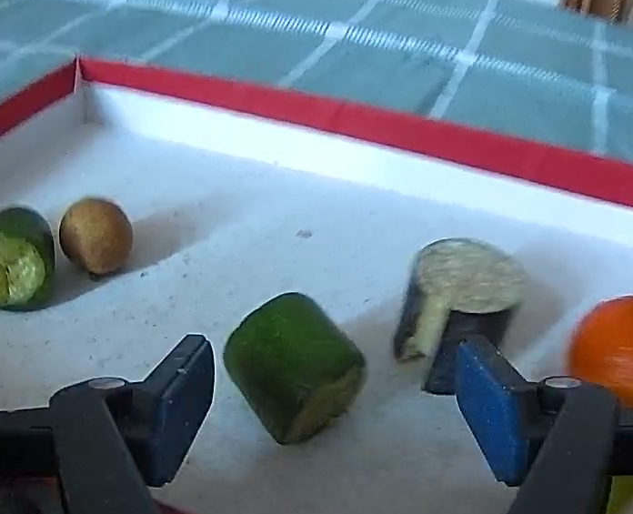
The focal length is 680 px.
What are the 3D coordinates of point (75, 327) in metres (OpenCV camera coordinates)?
(-0.079, 0.024, 0.213)

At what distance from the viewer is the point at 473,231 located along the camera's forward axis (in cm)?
26.2

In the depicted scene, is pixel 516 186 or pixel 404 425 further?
pixel 516 186

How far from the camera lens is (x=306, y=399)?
16.8cm

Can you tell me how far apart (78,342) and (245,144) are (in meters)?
0.126

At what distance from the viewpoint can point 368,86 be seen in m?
0.380

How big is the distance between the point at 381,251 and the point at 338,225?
2.2cm

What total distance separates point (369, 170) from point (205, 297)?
0.095m

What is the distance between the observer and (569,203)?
262mm

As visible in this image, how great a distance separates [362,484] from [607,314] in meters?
0.086

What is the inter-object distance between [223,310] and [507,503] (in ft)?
0.361

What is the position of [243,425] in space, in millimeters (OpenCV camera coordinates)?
(-21, 48, 190)

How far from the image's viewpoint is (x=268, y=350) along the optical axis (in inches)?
6.89

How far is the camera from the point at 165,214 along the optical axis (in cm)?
26.4

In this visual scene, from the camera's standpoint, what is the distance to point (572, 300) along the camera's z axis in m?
0.235

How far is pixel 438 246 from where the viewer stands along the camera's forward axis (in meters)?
0.203

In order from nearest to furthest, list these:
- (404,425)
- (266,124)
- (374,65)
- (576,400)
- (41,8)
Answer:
(576,400) → (404,425) → (266,124) → (374,65) → (41,8)

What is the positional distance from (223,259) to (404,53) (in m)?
0.236

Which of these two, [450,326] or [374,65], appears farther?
[374,65]

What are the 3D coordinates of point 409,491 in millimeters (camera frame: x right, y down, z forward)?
(25, 64, 175)

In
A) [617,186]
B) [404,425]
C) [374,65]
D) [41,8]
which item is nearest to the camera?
[404,425]

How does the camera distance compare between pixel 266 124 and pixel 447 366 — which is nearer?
pixel 447 366

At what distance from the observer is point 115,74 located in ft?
1.011
